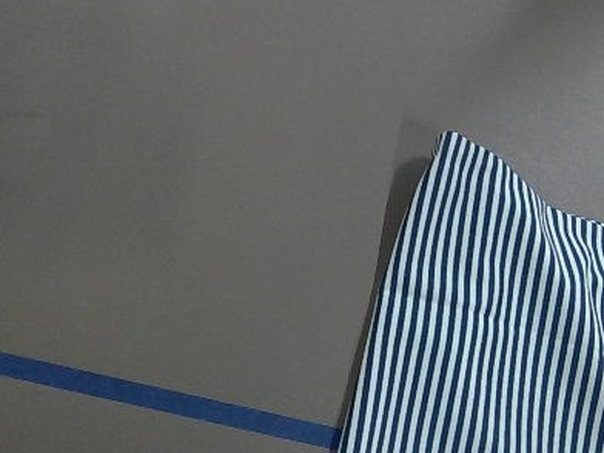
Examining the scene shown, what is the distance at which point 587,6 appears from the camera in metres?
0.442

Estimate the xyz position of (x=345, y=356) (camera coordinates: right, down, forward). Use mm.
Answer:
(22, 64, 357)

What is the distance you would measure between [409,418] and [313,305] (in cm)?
7.1

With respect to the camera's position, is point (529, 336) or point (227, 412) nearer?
point (227, 412)

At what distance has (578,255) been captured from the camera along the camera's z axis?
0.388 m

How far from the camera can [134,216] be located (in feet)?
1.168

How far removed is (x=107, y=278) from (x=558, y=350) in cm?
23.1

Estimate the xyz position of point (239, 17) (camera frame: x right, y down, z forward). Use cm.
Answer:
(-3.5, -11.7, 39.6)

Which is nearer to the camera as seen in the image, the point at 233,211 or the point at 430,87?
the point at 233,211

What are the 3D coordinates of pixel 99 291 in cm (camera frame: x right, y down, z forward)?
(-9.6, 3.1, 34.4)

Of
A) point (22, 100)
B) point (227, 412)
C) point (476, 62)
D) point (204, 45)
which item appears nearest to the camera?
point (227, 412)

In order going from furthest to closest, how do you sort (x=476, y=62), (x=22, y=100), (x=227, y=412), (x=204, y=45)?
1. (x=476, y=62)
2. (x=204, y=45)
3. (x=22, y=100)
4. (x=227, y=412)

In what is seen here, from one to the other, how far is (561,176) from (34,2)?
1.003ft

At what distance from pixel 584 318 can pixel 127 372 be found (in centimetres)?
23.3

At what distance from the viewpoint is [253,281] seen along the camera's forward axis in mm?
359

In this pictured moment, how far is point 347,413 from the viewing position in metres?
0.349

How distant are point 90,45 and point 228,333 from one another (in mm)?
168

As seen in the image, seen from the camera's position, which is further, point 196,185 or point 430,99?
point 430,99

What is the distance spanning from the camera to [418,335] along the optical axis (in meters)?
0.364

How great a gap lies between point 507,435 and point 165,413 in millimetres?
167

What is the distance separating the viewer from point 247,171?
37.3 cm

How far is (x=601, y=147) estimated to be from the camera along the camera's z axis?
418 millimetres

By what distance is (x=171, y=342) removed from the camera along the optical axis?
343mm
